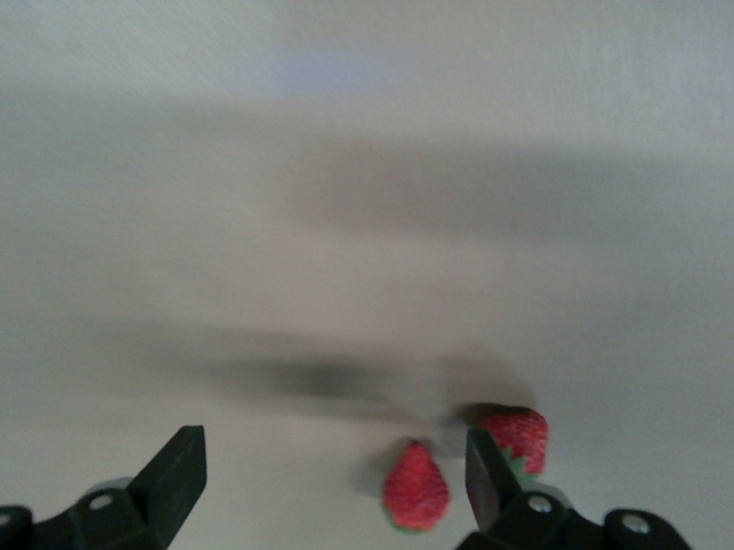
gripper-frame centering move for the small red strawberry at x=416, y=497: 32 mm to the right / 40 mm down
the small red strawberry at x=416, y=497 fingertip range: 57 mm
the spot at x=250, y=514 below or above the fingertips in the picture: below
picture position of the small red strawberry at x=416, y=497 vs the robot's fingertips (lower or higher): lower
